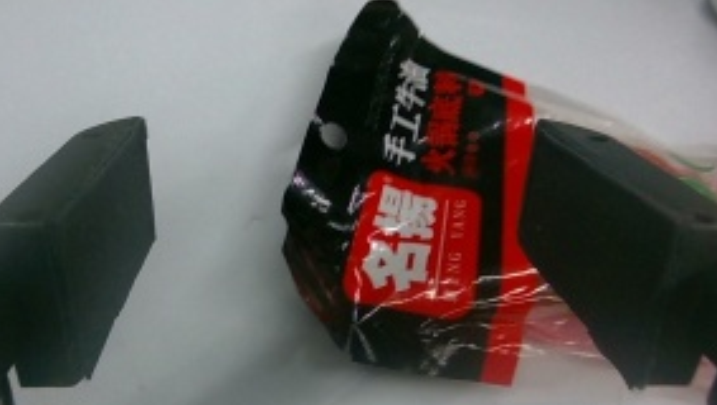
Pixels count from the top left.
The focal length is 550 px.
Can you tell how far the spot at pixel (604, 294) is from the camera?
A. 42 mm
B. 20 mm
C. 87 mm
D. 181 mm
C
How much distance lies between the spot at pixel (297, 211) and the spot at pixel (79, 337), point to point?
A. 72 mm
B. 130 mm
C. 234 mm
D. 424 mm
A
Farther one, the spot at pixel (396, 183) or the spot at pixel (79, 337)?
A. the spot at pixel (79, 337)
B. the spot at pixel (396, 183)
B
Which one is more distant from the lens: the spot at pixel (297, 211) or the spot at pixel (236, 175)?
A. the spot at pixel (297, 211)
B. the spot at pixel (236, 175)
B
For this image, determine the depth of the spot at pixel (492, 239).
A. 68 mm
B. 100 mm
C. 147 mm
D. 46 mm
C
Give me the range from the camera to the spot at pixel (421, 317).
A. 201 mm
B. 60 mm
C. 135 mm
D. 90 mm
C
